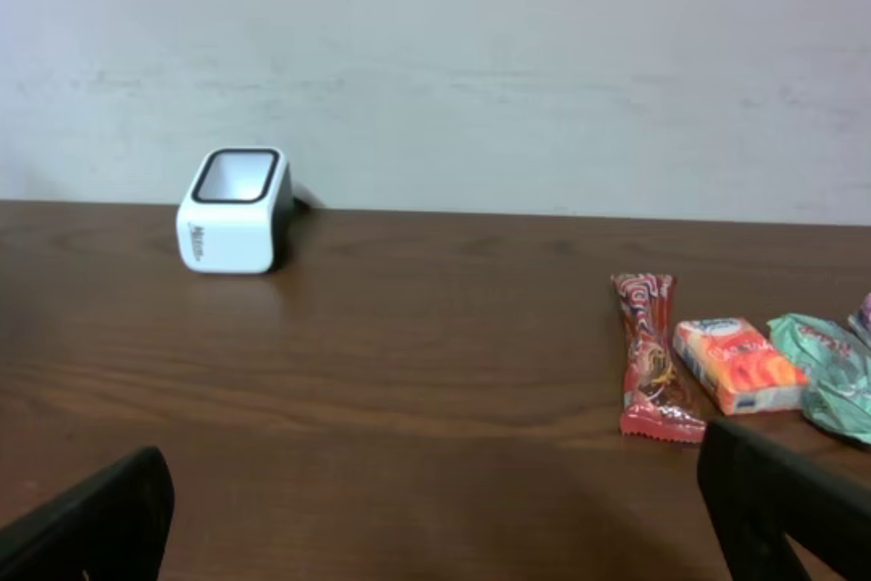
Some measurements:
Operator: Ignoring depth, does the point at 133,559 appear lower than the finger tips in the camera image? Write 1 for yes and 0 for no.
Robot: 1
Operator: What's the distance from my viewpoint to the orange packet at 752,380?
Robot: 32.5 cm
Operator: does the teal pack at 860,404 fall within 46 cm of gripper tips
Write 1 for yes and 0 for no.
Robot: 1
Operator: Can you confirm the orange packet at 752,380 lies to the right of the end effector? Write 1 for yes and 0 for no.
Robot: 1
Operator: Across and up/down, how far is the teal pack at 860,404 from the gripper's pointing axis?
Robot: right by 25.2 cm; down by 11.2 cm
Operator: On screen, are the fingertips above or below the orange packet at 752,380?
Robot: below
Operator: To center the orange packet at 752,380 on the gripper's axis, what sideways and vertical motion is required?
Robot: right by 20.7 cm; down by 11.6 cm
